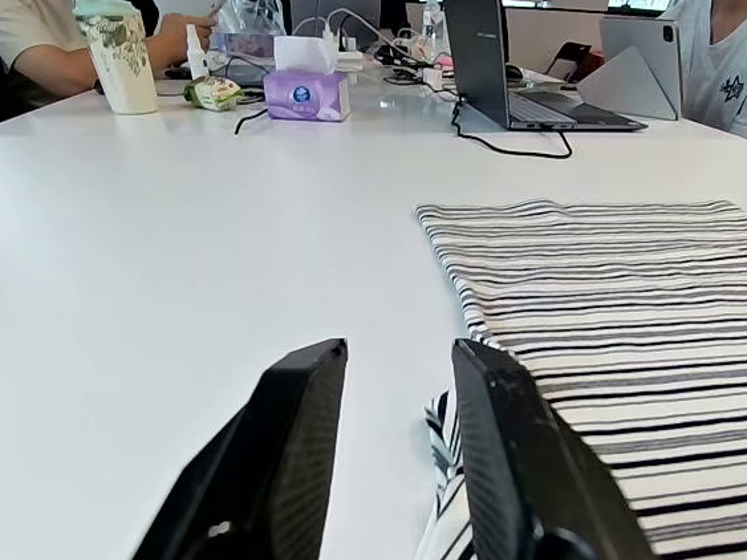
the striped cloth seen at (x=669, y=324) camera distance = 249 mm
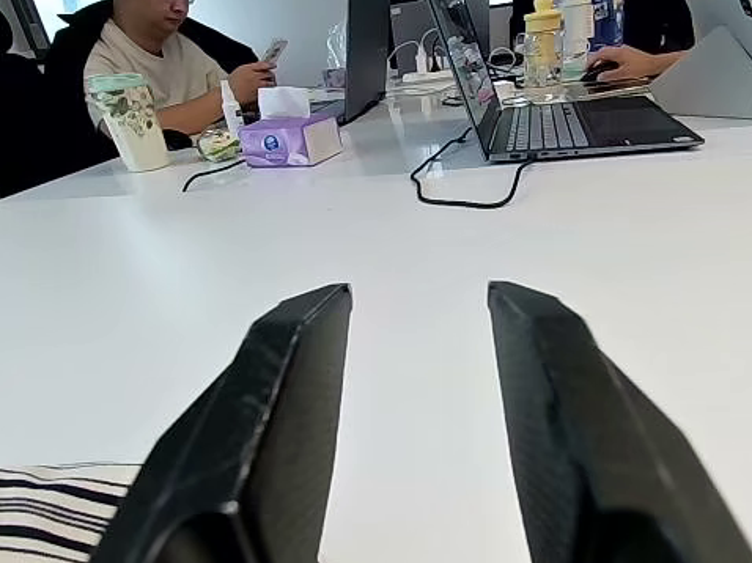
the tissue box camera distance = 715 mm
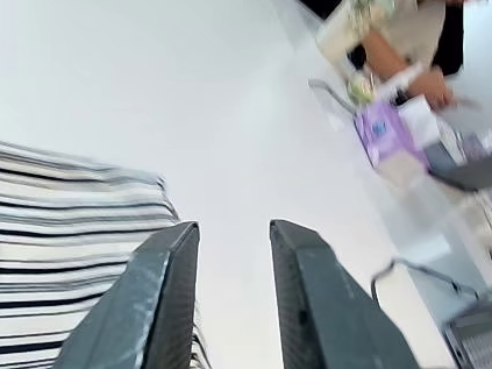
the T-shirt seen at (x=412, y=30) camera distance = 1185 mm
